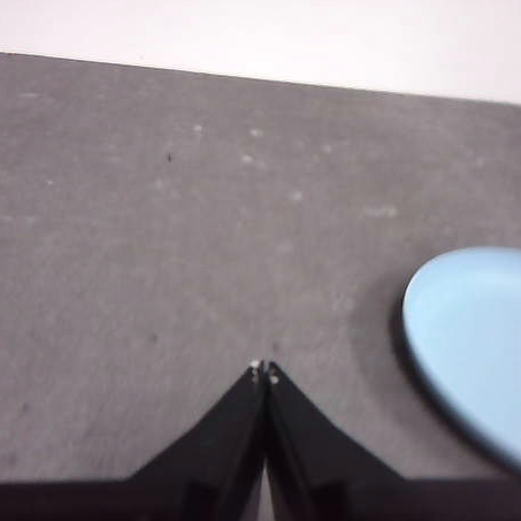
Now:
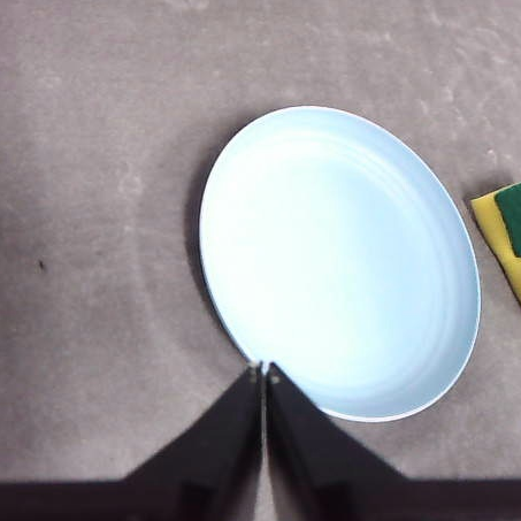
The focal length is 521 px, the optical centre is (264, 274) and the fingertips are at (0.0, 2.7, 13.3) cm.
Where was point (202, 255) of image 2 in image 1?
[413, 347]
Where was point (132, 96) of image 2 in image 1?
[343, 257]
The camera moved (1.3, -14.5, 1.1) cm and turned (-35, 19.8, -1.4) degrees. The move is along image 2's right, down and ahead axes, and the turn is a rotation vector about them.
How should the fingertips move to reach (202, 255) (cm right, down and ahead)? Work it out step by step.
In image 1: (413, 347)
Lens distortion: small
Corrected for the turn = (413, 347) rotated by (35, -19.8, 1.4) degrees = (231, 10)
Disparity in y = 10 - 255 = -245 px
Pixels from centre = 10 - 274 = -264 px
Depth = (focal length * move down - pixels from centre * move ahead) / disparity = (521 * (-14.5) - (-264) * 1.1) / (-245) = (-7554.5 - (-290.4)) / (-245) = -7264.1 / (-245) = 29.6 cm
Right of the camera = (x - centre x) * depth / focal length = (202 - 264) * 29.6 / 521 = -3.5 cm
Down from the camera = (y - centre y) * depth / focal length = (255 - 274) * 29.6 / 521 = -1.1 cm
Offset = (right, down, depth) - fingertips = (-3.5, -1.1, 29.6) - (0.0, 2.7, 13.3) = (-3.5, -3.8, 16.3) cm
Is that point where the fingertips would close? no
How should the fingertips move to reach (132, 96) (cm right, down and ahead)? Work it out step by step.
In image 1: (343, 257)
Lens distortion: small
Corrected for the turn = (343, 257) rotated by (35, -19.8, 1.4) degrees = (157, -122)
Disparity in y = -122 - 96 = -218 px
Pixels from centre = -122 - 274 = -396 px
Depth = (focal length * move down - pixels from centre * move ahead) / disparity = (521 * (-14.5) - (-396) * 1.1) / (-218) = (-7554.5 - (-435.6)) / (-218) = -7118.9 / (-218) = 32.7 cm
Right of the camera = (x - centre x) * depth / focal length = (132 - 264) * 32.7 / 521 = -8.3 cm
Down from the camera = (y - centre y) * depth / focal length = (96 - 274) * 32.7 / 521 = -11.2 cm
Offset = (right, down, depth) - fingertips = (-8.3, -11.2, 32.7) - (0.0, 2.7, 13.3) = (-8.3, -13.9, 19.4) cm
Is that point where the fingertips would close? no
